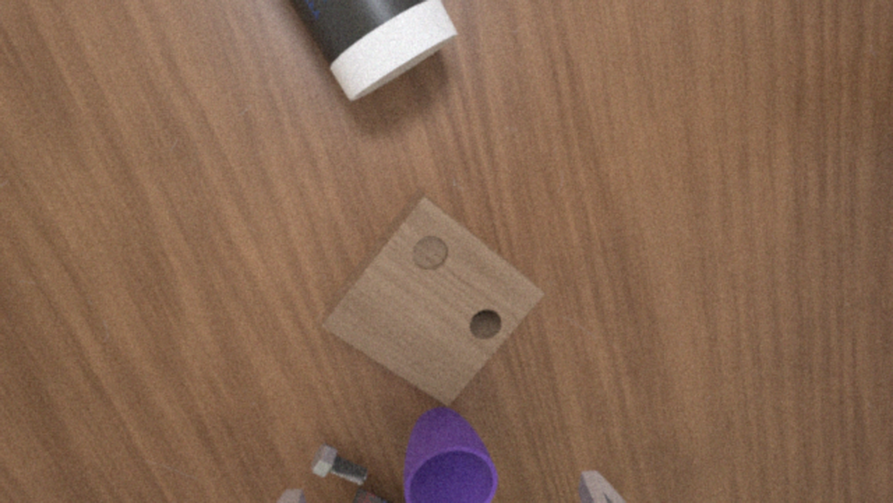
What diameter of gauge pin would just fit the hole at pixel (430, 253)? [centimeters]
1.8 cm.

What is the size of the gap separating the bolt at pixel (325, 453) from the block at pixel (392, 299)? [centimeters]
6.8 cm.

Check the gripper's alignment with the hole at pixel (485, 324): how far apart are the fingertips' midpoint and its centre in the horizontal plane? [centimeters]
4.0 cm.

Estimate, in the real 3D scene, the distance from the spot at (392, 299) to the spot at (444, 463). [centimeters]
12.2 cm.

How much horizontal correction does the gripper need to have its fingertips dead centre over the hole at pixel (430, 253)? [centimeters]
3.6 cm.

